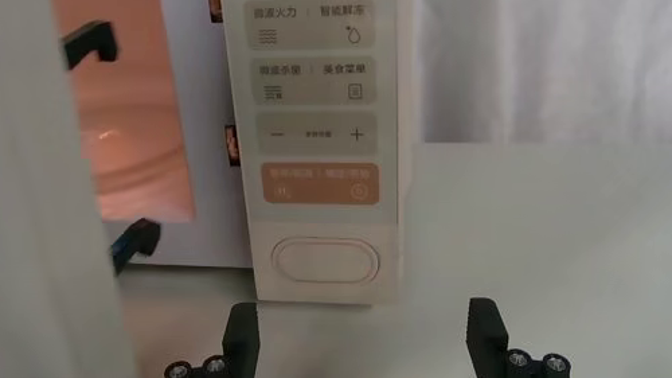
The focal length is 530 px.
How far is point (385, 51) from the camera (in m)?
0.237
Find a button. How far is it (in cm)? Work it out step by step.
Location: (301, 258)
Endpoints: (272, 258), (378, 262)
Size in pixels = √((378 − 272)² + (262 − 258)²) = 106 px
Actual size ≈ 5.7 cm
Distance from the camera = focal length × actual size / size in pixels = 530 × 5.7 / 106 = 28.5 cm
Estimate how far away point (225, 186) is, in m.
0.294
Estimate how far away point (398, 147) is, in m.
0.254
